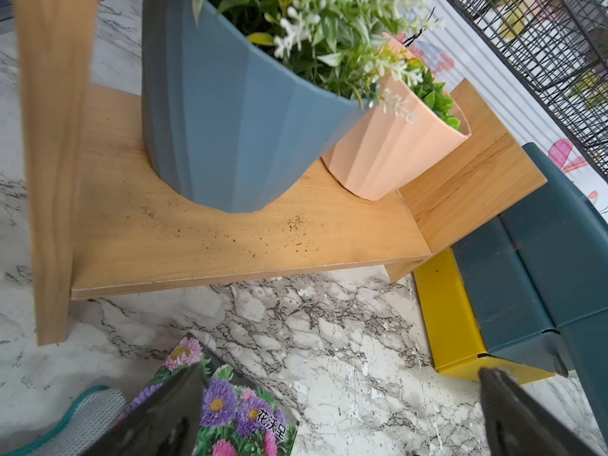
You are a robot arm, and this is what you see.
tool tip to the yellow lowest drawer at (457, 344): 306 millimetres.
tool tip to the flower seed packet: 153 millimetres.
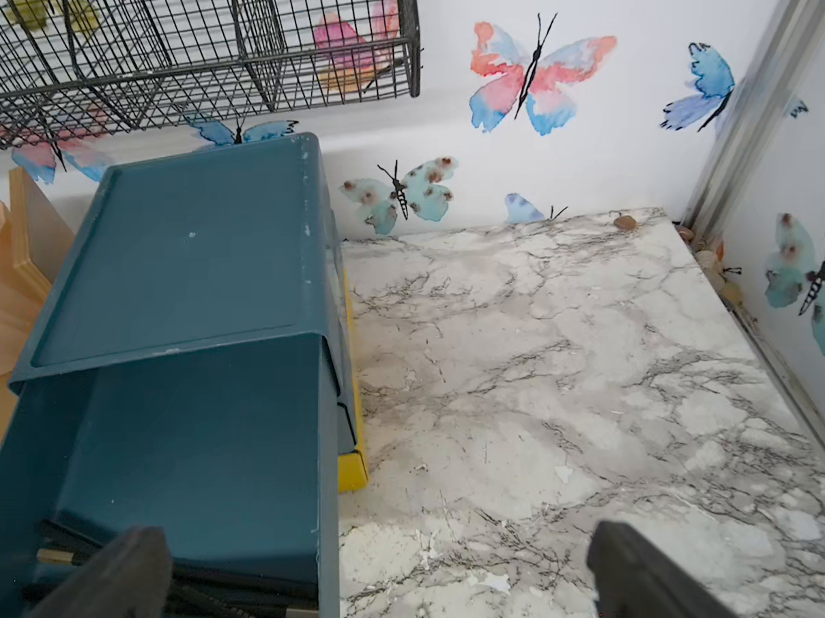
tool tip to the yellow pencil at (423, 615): 319 millimetres.
